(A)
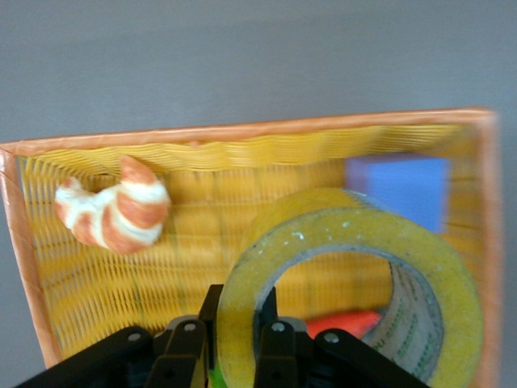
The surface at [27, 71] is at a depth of 29.9 centimeters.
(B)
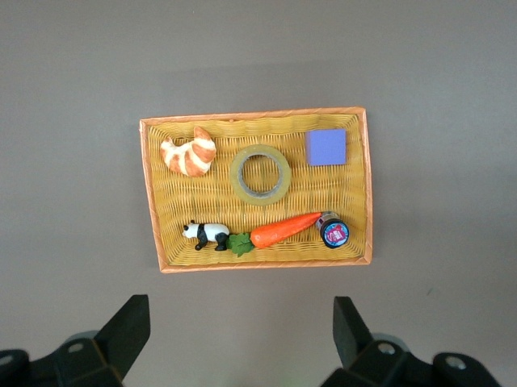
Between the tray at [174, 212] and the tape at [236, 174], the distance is 15.2 centimeters.
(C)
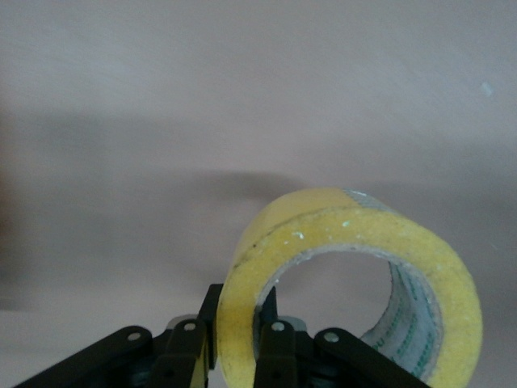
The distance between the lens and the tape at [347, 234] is 12.1 centimeters.
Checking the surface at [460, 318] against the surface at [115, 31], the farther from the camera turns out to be the surface at [115, 31].
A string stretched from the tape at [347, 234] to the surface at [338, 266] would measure 16.4 centimeters.
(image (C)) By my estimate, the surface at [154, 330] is 29.4 centimeters from the camera.
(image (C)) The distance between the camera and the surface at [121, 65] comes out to 23.3 centimeters.
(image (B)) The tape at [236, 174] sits 56.6 centimeters from the camera.
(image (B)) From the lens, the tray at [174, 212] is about 61.4 centimeters away.
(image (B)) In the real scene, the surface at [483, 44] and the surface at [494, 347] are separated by 61.8 centimeters, point to point.
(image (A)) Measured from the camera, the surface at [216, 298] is 14.5 centimeters away.
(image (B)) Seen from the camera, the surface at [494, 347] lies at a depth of 66.3 centimeters.
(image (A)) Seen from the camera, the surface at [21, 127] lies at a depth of 30.9 centimeters.
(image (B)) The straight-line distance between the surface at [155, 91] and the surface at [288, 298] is 49.5 centimeters.
